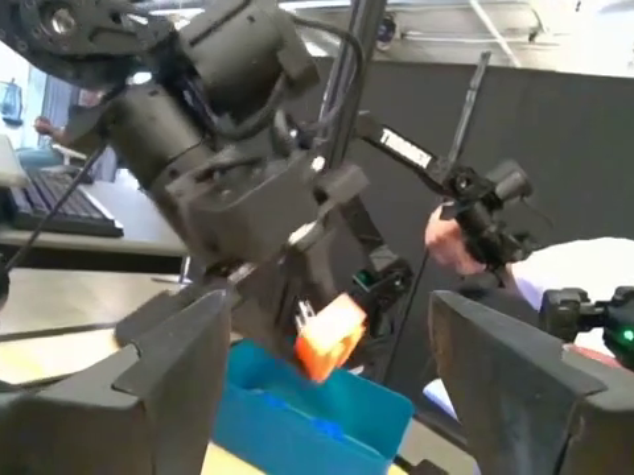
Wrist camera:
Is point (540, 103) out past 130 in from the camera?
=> no
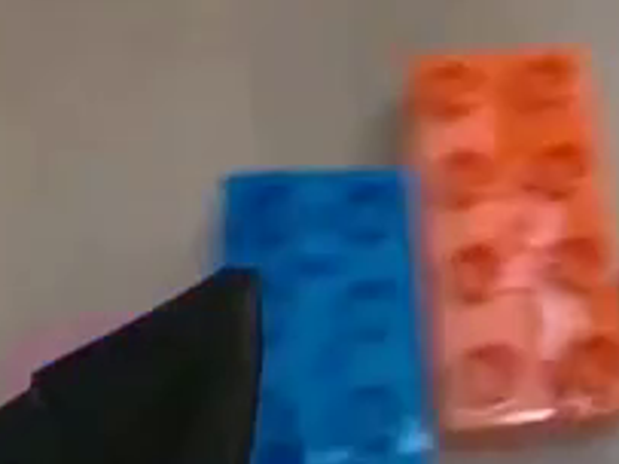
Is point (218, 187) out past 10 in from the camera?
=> no
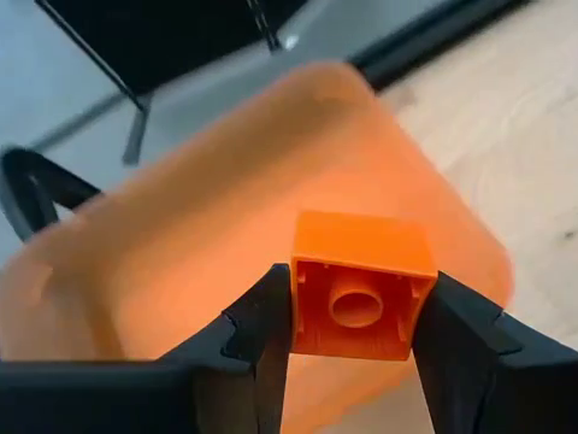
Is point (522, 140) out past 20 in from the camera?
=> no
